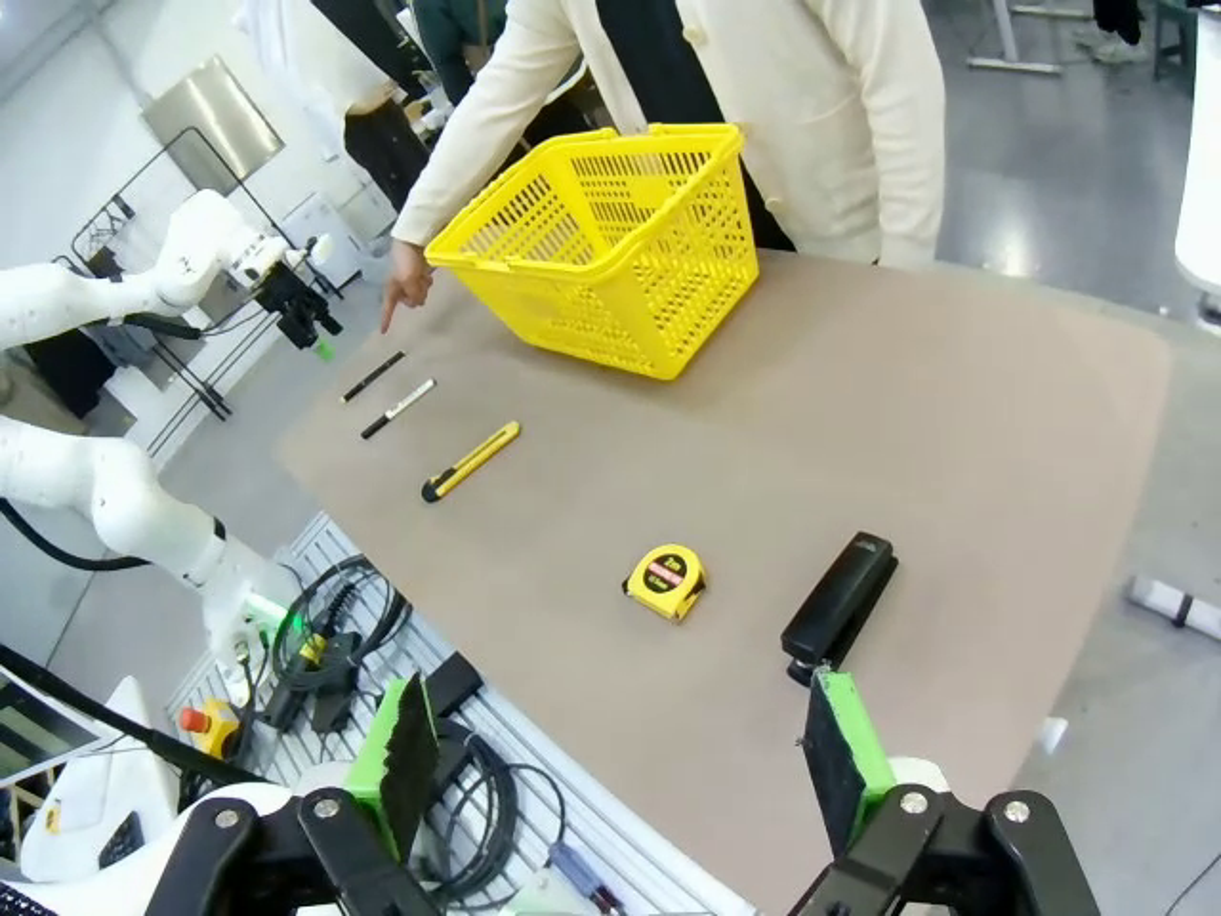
If the yellow basket at (620, 271) were picked up and set down at the black stapler, it would have traveled across the image to the right.
the on-screen vertical direction for getting the yellow basket at (620, 271) to the black stapler is down
In image terms, the vertical direction the yellow basket at (620, 271) must move to reach the small yellow tape measure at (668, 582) is down.
